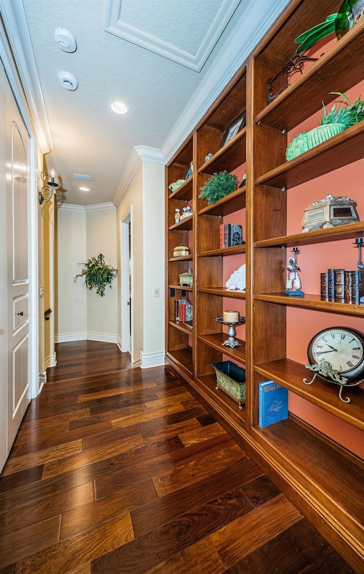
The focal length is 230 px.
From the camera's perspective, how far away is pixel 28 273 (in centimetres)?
204

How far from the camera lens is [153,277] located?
2.88 metres

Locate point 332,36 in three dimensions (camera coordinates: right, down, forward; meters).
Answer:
(0.83, -1.38, 1.27)

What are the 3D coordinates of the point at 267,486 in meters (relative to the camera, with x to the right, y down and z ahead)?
(0.46, 1.09, 1.25)

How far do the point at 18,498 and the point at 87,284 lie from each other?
3.69 m

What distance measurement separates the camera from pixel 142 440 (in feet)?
5.26

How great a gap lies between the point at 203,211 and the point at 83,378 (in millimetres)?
2242

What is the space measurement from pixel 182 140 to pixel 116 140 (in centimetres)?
73

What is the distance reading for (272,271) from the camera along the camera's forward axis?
1.51m

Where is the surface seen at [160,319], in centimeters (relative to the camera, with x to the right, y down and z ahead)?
(-27, 41, 292)

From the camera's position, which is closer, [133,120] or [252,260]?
[252,260]

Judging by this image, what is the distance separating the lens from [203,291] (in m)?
2.11

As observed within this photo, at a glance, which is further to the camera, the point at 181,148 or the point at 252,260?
the point at 181,148

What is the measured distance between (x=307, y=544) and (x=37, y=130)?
346cm

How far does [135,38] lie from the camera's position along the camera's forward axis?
4.73 feet

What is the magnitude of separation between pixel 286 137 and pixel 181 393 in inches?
89.1

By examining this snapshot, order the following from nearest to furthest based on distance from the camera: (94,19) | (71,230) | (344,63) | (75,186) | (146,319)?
(344,63) → (94,19) → (146,319) → (75,186) → (71,230)

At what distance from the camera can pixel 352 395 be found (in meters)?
1.08

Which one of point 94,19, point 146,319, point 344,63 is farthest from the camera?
point 146,319

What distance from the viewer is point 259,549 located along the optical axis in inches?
38.0

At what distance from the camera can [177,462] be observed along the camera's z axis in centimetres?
141

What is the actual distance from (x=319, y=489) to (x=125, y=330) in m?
3.19

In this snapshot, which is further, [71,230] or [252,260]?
[71,230]
